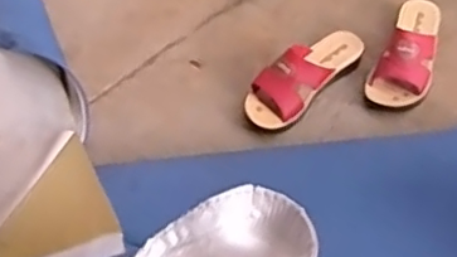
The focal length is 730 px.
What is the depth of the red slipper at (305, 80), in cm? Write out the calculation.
Edges: (255, 125), (350, 31)
True size across the line of sight ≈ 21.0 cm
Size in pixels = sqrt((350 - 255)^2 + (125 - 31)^2) = 134 px
Depth = focal length * true size / size in pixels = 730 * 21.0 / 134 = 114.4 cm
